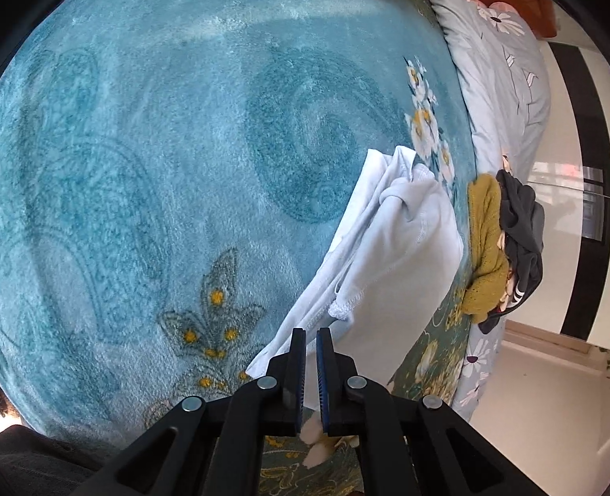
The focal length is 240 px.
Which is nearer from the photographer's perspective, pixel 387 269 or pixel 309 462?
pixel 387 269

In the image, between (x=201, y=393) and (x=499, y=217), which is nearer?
(x=201, y=393)

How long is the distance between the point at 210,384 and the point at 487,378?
1.022m

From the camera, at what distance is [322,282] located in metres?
0.154

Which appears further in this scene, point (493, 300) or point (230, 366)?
point (493, 300)

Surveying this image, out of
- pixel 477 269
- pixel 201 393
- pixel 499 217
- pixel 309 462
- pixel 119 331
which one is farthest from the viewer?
pixel 477 269

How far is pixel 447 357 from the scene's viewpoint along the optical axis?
0.432m

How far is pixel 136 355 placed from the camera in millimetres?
101

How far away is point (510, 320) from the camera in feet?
4.275

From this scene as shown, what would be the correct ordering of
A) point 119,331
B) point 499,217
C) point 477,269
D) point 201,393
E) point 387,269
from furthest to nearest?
point 477,269 → point 499,217 → point 387,269 → point 201,393 → point 119,331

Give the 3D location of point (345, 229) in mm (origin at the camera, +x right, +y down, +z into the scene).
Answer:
(30, -14, 178)

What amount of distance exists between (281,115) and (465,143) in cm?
42.7

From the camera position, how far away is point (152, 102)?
95 mm

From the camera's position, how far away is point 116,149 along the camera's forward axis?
88 mm

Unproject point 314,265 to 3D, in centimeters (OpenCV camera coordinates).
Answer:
(0.7, 1.2, 17.2)

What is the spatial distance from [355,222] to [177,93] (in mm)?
145

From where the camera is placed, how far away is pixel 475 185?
1.266ft

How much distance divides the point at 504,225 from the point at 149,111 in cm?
53.2

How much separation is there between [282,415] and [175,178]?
0.116 m

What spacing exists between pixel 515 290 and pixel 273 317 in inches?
19.55

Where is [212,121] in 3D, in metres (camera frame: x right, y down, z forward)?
(-0.052, -0.072, 0.117)

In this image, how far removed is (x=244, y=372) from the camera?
0.142 metres

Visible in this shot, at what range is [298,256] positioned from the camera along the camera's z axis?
6.39 inches
